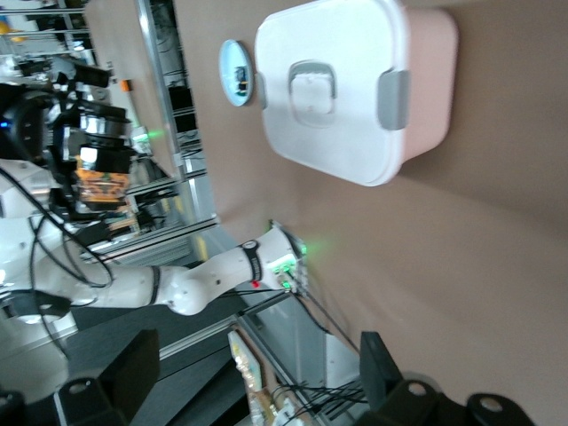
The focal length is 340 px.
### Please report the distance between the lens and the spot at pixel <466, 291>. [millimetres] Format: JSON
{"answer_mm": 569}

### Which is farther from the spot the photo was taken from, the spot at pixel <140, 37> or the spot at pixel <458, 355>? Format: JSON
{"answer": "spot at pixel <140, 37>"}

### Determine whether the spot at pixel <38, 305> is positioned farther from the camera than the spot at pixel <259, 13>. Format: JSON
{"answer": false}

